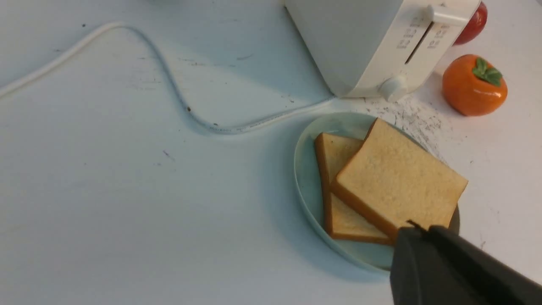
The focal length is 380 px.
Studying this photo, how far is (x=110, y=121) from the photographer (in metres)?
0.351

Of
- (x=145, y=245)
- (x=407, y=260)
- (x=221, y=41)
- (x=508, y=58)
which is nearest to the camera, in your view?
(x=407, y=260)

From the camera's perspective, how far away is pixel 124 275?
279 mm

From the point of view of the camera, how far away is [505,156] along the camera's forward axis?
0.523 m

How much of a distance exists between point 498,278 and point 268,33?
465mm

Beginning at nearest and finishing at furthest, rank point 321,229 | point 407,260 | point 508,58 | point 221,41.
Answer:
1. point 407,260
2. point 321,229
3. point 221,41
4. point 508,58

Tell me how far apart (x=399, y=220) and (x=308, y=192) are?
8.8cm

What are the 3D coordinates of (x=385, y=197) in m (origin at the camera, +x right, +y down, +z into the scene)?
(0.107, 0.038, 0.363)

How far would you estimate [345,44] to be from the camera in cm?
41.2

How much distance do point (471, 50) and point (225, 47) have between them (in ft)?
1.512

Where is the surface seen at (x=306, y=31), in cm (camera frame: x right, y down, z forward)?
(4.1, -15.6, 47.4)

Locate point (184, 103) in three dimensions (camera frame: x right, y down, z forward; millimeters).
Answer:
(-89, -54, 387)

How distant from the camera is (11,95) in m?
0.334

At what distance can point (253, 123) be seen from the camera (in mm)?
401

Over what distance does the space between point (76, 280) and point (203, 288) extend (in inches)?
3.51

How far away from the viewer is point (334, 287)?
0.328m

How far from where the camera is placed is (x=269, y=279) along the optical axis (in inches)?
12.34

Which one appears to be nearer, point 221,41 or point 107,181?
point 107,181

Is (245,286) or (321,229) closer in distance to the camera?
(245,286)

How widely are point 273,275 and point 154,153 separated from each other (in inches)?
5.92

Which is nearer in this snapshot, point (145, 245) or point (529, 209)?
point (145, 245)

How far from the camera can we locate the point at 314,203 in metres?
0.371

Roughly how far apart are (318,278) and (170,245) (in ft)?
0.419
